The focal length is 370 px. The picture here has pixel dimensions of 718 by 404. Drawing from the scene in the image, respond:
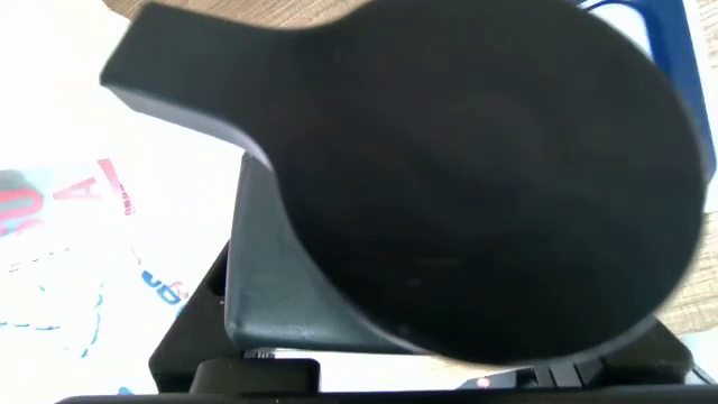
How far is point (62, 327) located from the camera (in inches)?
8.72

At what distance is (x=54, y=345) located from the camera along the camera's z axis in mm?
218

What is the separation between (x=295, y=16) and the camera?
205 mm

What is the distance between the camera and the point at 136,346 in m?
0.240
